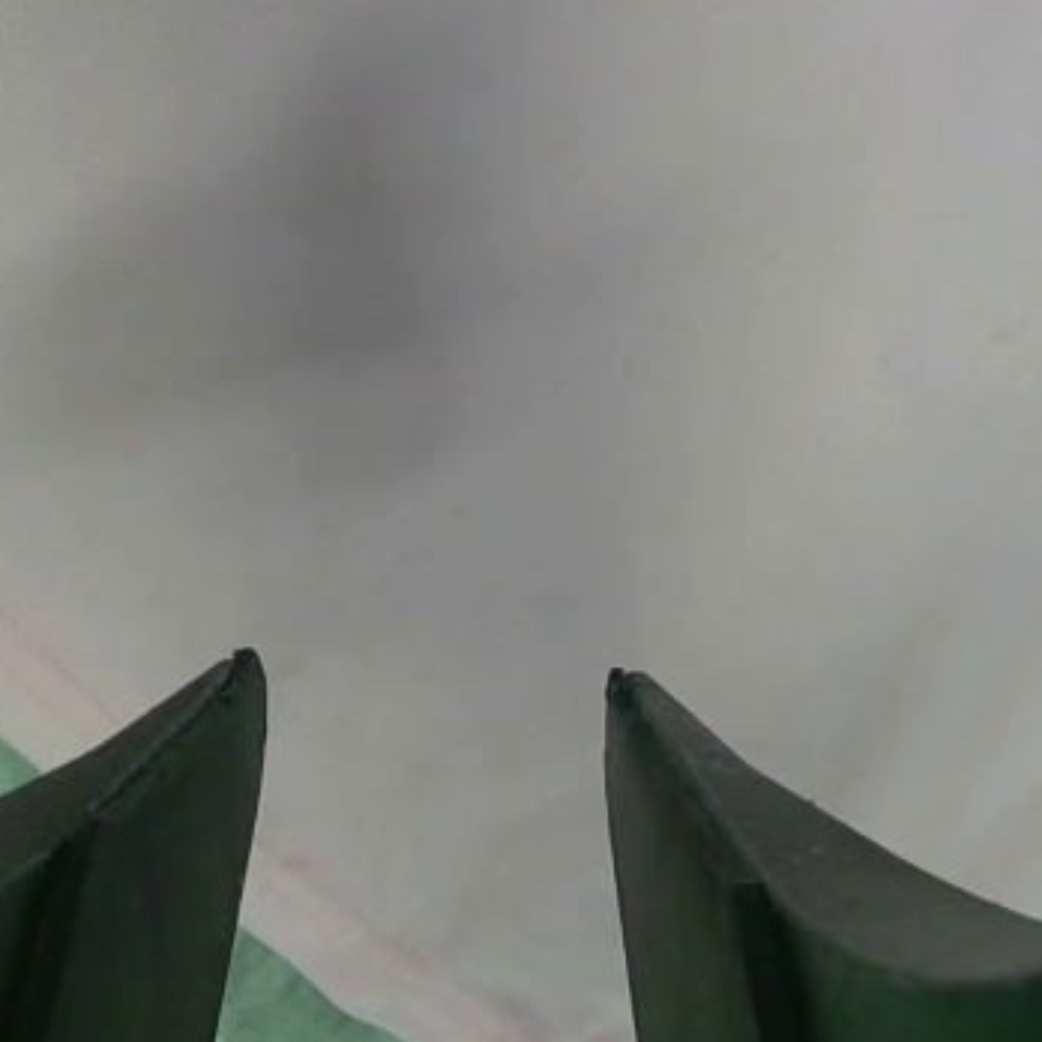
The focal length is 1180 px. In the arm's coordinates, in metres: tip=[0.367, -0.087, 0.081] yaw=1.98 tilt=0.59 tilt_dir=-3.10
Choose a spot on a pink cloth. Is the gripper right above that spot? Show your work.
Pink cloth: pixel (513, 217)
Where the gripper would land: (358, 527)
Gap right in the picture ≈ 0.027 m
Gap up in the picture ≈ 0.055 m
Picture right, in the arm's axes = (cos(yaw), sin(yaw)) = (cos(1.98), sin(1.98)) = (-0.398, 0.917)
Picture up, in the arm's axes = (-sin(yaw), cos(yaw)) = (-0.917, -0.398)
Move = gap right × picture right + gap up × picture up = 0.027 × (-0.398, 0.917) + 0.055 × (-0.917, -0.398) = (-0.061, 0.003) m
Target = tip + move = (0.367, -0.087) + (-0.061, 0.003) = (0.306, -0.084) m
Distance to move = √((-0.061)² + 0.003²) = 0.061 m
Lined up (within 0.02 m)? 0.061 ≥ 0.02, so no
